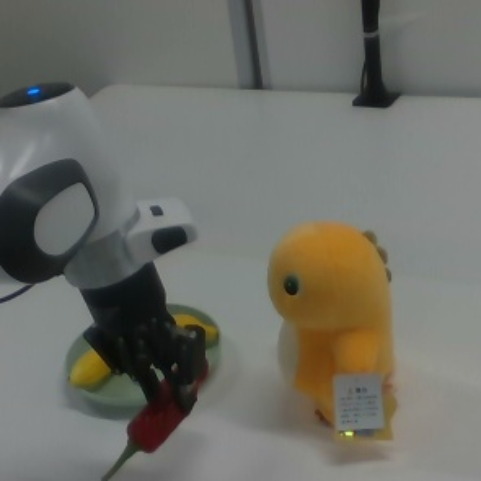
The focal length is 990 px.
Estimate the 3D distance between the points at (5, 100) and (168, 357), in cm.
29.6
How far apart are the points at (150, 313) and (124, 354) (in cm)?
7.4
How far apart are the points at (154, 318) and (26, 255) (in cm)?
18.5
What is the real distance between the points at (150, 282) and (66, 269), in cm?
8.0
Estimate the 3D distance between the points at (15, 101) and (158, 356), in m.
0.283
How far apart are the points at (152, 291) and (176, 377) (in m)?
0.100
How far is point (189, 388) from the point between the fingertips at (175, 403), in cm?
4.0
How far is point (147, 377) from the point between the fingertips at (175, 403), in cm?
4.0
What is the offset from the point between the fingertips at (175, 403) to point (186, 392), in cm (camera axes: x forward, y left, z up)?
-3.6, -1.4, 1.5
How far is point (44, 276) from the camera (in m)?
0.809
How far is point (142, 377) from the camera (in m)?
1.012
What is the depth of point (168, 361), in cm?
97.0
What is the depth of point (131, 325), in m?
0.925
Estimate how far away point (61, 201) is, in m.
0.793
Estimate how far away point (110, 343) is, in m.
1.010
